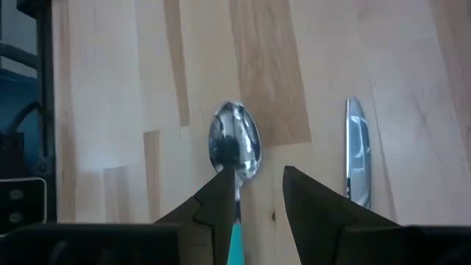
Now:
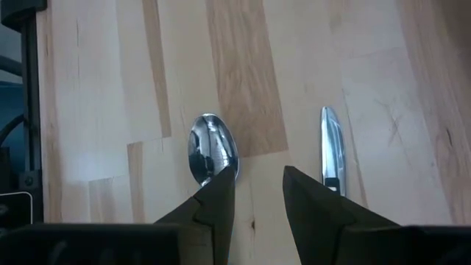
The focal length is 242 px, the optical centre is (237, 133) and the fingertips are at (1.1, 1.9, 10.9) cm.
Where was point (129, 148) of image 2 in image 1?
[146, 136]
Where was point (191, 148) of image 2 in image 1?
[212, 136]
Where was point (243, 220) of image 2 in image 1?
[264, 211]
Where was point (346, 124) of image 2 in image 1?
[372, 115]
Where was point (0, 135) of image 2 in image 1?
[15, 120]
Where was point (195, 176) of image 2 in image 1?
[215, 165]
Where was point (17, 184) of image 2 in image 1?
[31, 170]
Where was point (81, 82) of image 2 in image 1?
[96, 70]
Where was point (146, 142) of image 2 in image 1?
[163, 131]
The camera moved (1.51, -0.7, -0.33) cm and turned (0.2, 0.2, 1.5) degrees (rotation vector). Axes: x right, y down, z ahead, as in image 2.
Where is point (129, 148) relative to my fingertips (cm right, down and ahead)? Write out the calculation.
In image 1: (146, 136)
Lens distortion: small
Corrected for the turn = (146, 136) rotated by (-0.2, -0.2, -1.5) degrees = (145, 139)
Shift in x = 145 − 129 = 16 px
Pixels from centre = 145 − 237 = -92 px
Depth = (focal length × move right − pixels from centre × move ahead) / shift = (242 × 1.51 − (-92) × (-0.33)) / 16 = (365.42 − 30.36) / 16 = 335.06 / 16 = 20.9 cm
Right of the camera = (x − centre x) × depth / focal length = (129 − 237) × 20.9 / 242 = -9.3 cm
Down from the camera = (y − centre y) × depth / focal length = (148 − 133) × 20.9 / 242 = 1.3 cm
From the fingertips = (right, down, depth) − fingertips = (-9.3, 1.3, 20.9) − (1.1, 1.9, 10.9) = (-10.4, -0.6, 10.0) cm
Between the fingers? no
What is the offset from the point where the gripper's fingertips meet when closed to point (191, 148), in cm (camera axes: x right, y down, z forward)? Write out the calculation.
In image 1: (212, 136)
Lens distortion: small
Corrected for the turn = (212, 136) rotated by (-0.2, -0.2, -1.5) degrees = (211, 138)
Shift in x = 211 − 191 = 20 px
Pixels from centre = 211 − 237 = -26 px
Depth = (focal length × move right − pixels from centre × move ahead) / shift = (242 × 1.51 − (-26) × (-0.33)) / 20 = (365.42 − 8.58) / 20 = 356.84 / 20 = 17.8 cm
Right of the camera = (x − centre x) × depth / focal length = (191 − 237) × 17.8 / 242 = -3.4 cm
Down from the camera = (y − centre y) × depth / focal length = (148 − 133) × 17.8 / 242 = 1.1 cm
From the fingertips = (right, down, depth) − fingertips = (-3.4, 1.1, 17.8) − (1.1, 1.9, 10.9) = (-4.5, -0.8, 6.9) cm
Between the fingers? no
